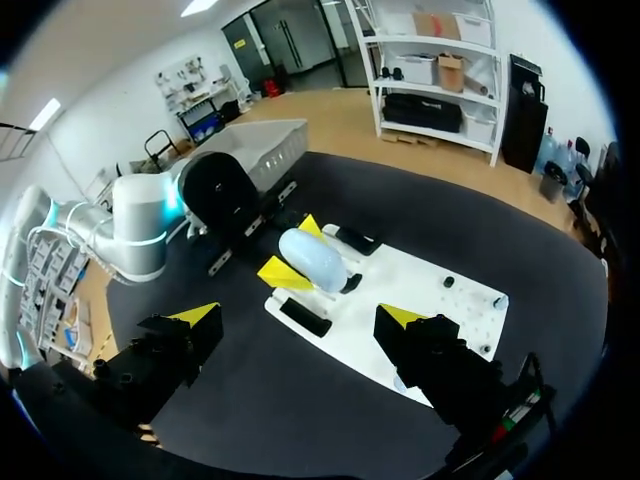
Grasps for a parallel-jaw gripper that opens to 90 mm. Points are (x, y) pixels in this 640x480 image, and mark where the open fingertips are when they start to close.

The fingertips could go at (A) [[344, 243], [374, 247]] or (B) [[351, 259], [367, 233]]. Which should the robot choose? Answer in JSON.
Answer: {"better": "B", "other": "too_narrow"}

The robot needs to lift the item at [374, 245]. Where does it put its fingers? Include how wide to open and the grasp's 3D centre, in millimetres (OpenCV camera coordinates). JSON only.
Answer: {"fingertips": [[351, 257], [365, 234]], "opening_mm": 42, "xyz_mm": [71, 16, 282]}

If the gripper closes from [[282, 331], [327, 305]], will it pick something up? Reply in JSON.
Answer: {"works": true}

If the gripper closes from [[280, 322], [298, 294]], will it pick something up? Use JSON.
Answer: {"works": true}

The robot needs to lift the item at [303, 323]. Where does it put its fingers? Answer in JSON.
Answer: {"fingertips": [[297, 334], [317, 305]]}

